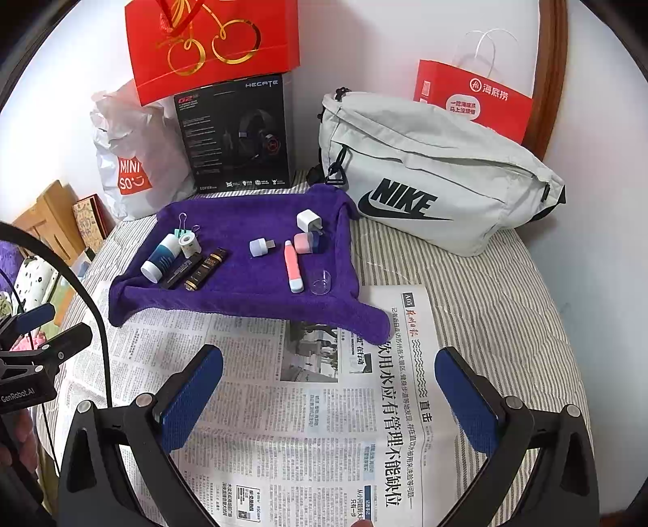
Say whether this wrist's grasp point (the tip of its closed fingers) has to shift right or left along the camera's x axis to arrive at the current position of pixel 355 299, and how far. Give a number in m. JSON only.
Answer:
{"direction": "right", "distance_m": 0.027}

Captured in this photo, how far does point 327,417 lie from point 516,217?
0.362 meters

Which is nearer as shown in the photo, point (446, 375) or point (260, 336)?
point (446, 375)

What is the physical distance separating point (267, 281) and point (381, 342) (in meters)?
0.163

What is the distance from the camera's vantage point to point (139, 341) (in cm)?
25.8

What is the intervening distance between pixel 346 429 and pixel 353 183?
12.88 inches

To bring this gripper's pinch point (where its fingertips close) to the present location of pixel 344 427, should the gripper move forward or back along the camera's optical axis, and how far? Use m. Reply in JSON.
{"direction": "forward", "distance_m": 0.074}

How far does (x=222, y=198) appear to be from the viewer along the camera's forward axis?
1.298 ft

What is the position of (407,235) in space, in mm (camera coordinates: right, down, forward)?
(127, -65, 388)

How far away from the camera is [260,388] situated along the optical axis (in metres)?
0.233

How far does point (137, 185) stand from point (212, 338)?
0.350m

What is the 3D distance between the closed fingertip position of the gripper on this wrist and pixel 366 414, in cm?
13.4

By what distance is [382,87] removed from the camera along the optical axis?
38.6 cm

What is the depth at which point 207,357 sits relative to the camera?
9.2 cm

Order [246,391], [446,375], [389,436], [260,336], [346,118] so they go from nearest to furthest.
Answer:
1. [446,375]
2. [389,436]
3. [246,391]
4. [260,336]
5. [346,118]

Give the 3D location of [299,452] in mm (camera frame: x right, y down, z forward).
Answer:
(-27, 161, 185)

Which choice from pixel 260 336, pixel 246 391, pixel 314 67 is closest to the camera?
pixel 246 391

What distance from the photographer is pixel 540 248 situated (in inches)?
16.87

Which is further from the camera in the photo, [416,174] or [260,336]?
[416,174]

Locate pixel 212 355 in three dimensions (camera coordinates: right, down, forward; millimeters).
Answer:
(-51, 35, 96)

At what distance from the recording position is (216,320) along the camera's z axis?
0.936ft

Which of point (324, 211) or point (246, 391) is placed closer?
point (246, 391)

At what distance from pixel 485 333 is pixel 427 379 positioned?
0.111 m

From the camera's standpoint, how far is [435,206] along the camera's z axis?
0.314 m

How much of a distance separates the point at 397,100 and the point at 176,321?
45.0 centimetres

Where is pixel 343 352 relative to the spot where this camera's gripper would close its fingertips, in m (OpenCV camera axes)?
(0.014, 0.047, 0.132)

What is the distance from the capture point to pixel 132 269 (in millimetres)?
291
